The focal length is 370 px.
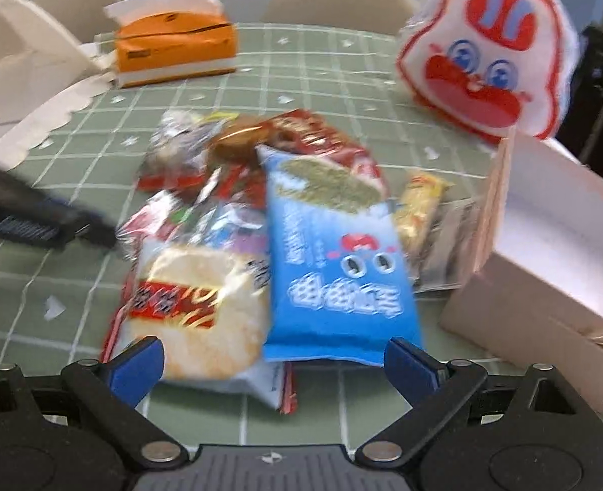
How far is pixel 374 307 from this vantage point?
0.192m

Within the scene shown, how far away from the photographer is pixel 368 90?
1.499ft

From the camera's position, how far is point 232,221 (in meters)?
0.250

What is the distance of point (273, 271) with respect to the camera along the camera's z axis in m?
0.190

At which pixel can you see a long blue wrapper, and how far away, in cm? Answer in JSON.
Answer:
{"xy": [333, 259], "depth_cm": 20.2}

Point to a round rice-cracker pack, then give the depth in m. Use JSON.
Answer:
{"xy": [197, 310], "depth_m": 0.185}

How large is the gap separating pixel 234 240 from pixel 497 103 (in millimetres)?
336

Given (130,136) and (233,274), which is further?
(130,136)

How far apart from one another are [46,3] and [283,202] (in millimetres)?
1320

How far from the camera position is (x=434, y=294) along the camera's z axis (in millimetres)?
241

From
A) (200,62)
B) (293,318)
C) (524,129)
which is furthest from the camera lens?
(200,62)

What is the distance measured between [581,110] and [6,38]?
2441 mm

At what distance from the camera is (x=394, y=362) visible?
0.391 feet

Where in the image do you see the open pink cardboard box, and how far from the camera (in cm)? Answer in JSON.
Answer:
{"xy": [570, 264], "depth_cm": 28.1}

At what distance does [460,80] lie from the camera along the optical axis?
0.375m

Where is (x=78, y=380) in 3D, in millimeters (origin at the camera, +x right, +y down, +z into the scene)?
(-53, 33, 74)

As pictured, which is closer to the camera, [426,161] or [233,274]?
[233,274]

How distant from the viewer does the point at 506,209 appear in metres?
0.318

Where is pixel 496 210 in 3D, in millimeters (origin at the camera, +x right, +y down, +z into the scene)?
(121, -22, 211)

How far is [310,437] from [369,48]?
1.809 feet
